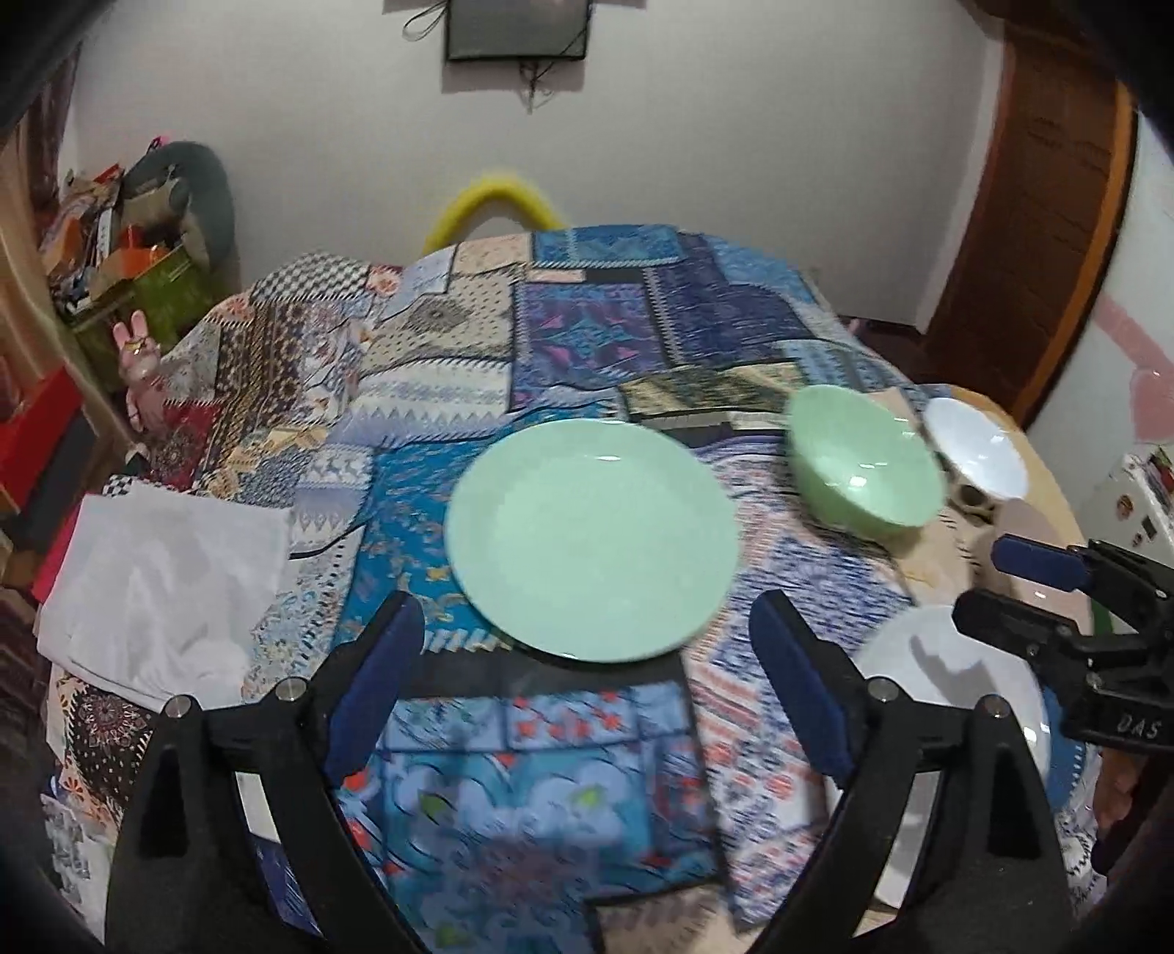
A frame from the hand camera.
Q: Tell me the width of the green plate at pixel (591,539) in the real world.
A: 7.2 inches.
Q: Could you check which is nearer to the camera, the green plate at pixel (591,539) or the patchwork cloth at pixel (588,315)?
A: The green plate.
